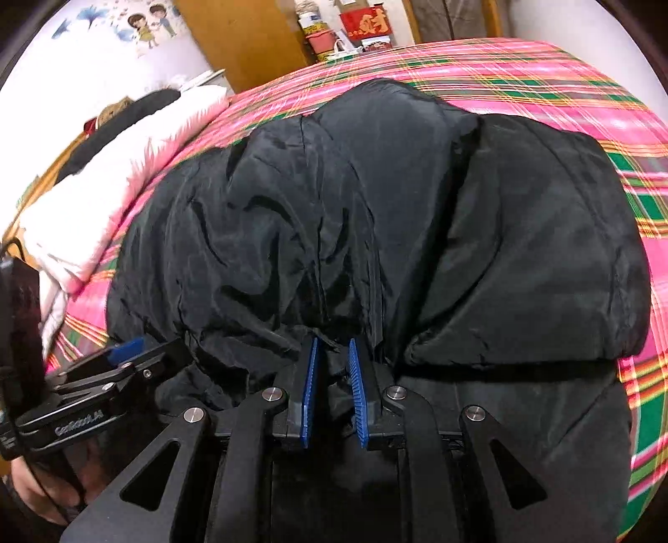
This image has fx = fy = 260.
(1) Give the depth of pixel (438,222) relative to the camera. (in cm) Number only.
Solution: 9.5
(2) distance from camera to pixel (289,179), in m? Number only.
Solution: 0.135
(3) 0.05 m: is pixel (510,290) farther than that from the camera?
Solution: yes
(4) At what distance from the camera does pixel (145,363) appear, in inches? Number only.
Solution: 4.6
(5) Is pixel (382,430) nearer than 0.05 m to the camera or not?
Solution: no
